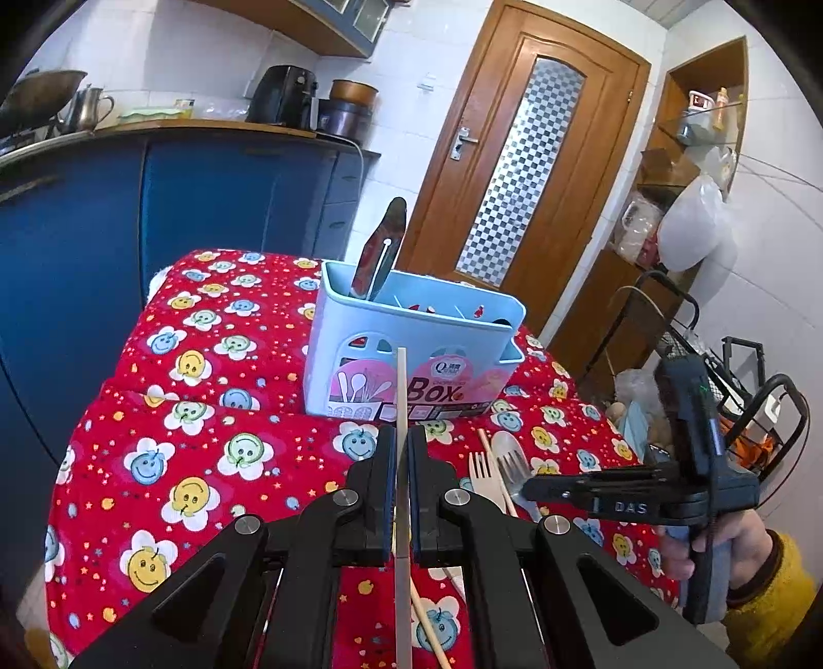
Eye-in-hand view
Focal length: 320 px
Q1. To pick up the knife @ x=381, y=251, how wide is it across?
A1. The real-world width of the knife @ x=381, y=251 is close to 1.8 cm.

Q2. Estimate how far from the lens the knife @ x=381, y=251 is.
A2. The range from the camera to the knife @ x=381, y=251 is 17.0 cm.

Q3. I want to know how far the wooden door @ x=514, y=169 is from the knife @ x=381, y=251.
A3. Straight-line distance, the wooden door @ x=514, y=169 to the knife @ x=381, y=251: 148.4 cm.

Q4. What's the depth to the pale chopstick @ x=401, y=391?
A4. The range from the camera to the pale chopstick @ x=401, y=391 is 13.7 cm.

